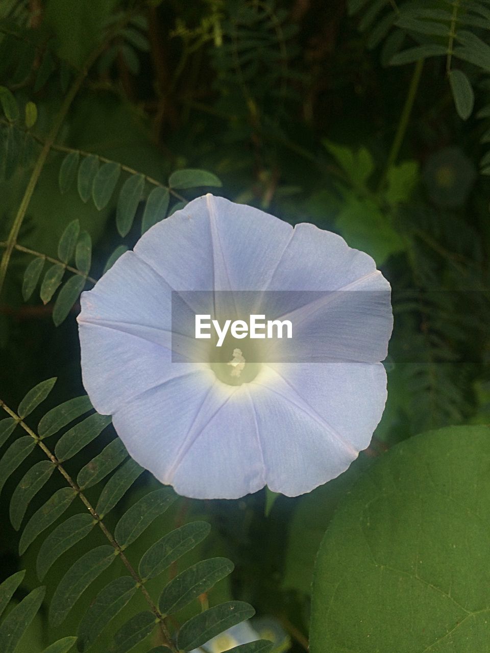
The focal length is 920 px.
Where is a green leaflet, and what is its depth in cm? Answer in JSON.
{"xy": [78, 580], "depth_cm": 20.3}
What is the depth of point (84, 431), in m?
0.214
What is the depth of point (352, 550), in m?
0.229
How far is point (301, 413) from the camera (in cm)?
21.3
